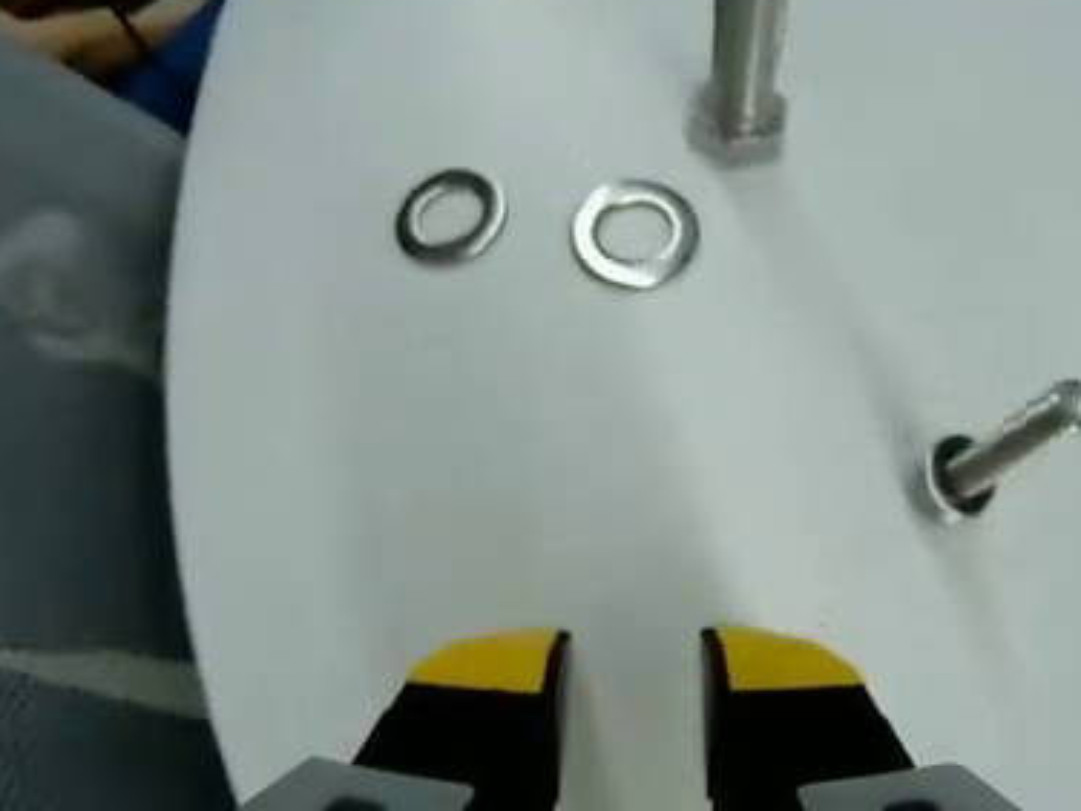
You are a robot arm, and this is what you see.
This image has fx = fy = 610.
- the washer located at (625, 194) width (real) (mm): 35
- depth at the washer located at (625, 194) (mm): 176
